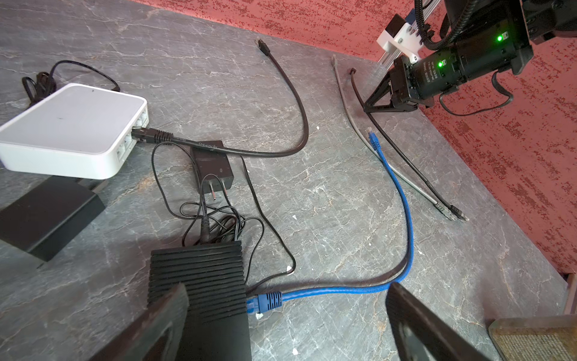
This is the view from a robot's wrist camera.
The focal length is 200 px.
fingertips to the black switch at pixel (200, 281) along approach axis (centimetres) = 4.2
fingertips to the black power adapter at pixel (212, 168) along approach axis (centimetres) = 13.5
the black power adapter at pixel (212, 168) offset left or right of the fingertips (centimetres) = left: 7.5
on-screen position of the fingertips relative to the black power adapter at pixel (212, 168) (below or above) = below
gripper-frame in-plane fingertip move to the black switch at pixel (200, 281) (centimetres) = left: 6.3, down: 4.3
